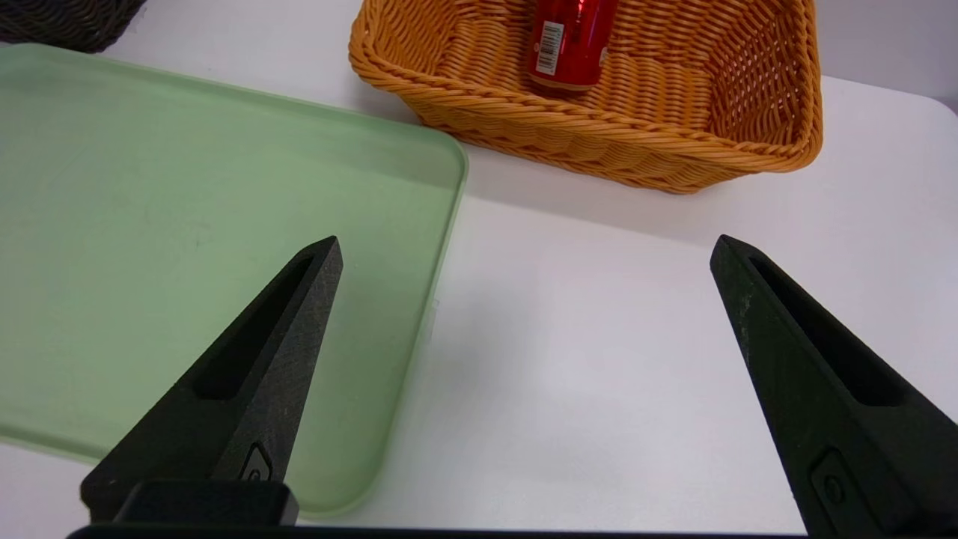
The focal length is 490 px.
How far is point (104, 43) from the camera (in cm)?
39.3
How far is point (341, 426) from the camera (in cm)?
28.6
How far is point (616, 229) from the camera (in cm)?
35.6
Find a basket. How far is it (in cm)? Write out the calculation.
Position in the image: (599, 141)
Endpoints: (399, 97), (821, 97)
Size in the image = 821 - 399 = 422 px
True size ≈ 26.3 cm
Depth = focal length · true size / size in the image = 490 · 26.3 / 422 = 30.5 cm
